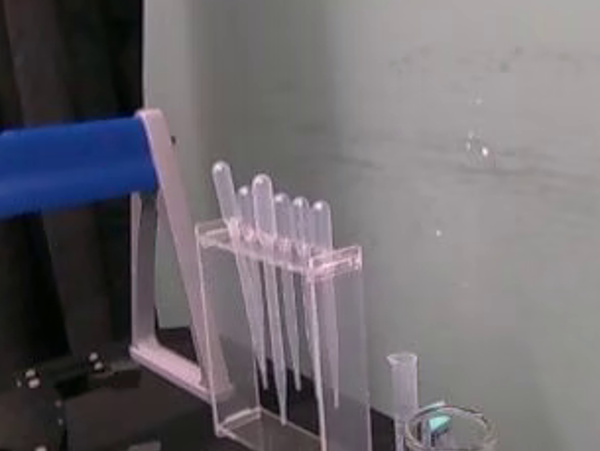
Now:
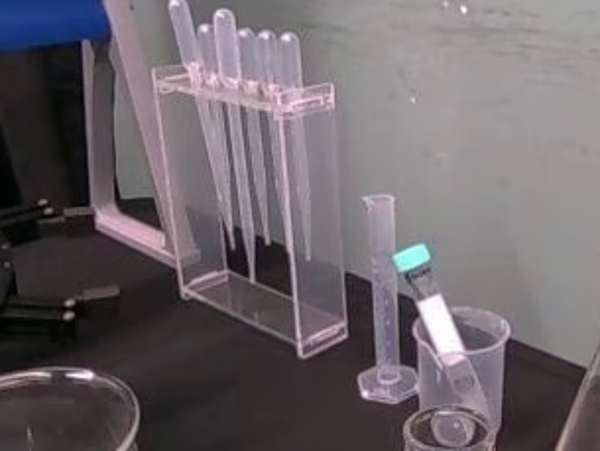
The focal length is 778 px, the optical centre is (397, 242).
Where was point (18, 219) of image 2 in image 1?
[71, 374]
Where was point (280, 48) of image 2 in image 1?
[312, 215]
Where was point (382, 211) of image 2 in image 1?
[405, 370]
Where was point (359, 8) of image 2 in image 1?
[387, 147]
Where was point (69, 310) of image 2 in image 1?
out of view
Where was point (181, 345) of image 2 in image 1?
out of view
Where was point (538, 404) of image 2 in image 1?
out of view
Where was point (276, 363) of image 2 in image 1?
out of view
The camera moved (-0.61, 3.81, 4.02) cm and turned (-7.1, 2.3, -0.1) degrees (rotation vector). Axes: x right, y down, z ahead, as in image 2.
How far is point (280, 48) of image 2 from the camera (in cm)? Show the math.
Same point in image 1: (312, 215)
Lens distortion: small
Corrected for the turn = (312, 215) rotated by (7.1, -2.3, 0.1) degrees = (279, 117)
Shift in y = 117 - 48 = 69 px
Pixels from centre = 117 - 242 = -125 px
Depth = (focal length * move down - pixels from centre * move ahead) / shift = (778 * 3.81 - (-125) * 4.02) / 69 = (2964.18 - (-502.5)) / 69 = 3466.68 / 69 = 50.2 cm
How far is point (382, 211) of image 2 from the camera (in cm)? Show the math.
Same point in image 1: (405, 370)
Lens distortion: small
Corrected for the turn = (405, 370) rotated by (7.1, -2.3, 0.1) degrees = (374, 272)
Shift in y = 272 - 211 = 61 px
Pixels from centre = 272 - 242 = 30 px
Depth = (focal length * move down - pixels from centre * move ahead) / shift = (778 * 3.81 - 30 * 4.02) / 61 = (2964.18 - 120.6) / 61 = 2843.58 / 61 = 46.6 cm
